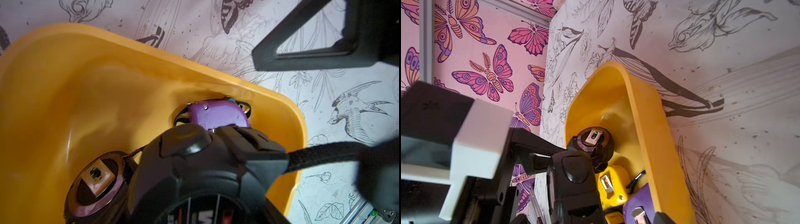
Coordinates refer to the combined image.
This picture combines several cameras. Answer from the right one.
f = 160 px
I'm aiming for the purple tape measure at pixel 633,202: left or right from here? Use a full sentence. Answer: To line up with the purple tape measure at pixel 633,202, the gripper must shift right.
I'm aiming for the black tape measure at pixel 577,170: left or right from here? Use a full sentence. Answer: To line up with the black tape measure at pixel 577,170, the gripper must shift left.
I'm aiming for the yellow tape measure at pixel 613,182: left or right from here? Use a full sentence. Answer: To line up with the yellow tape measure at pixel 613,182, the gripper must shift right.
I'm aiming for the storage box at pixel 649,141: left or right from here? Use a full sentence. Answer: To line up with the storage box at pixel 649,141, the gripper must shift right.
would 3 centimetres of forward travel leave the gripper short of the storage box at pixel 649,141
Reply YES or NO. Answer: YES
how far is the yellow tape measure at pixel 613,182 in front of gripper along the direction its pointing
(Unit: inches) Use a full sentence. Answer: The axial distance from the jaws to the yellow tape measure at pixel 613,182 is 4 inches.
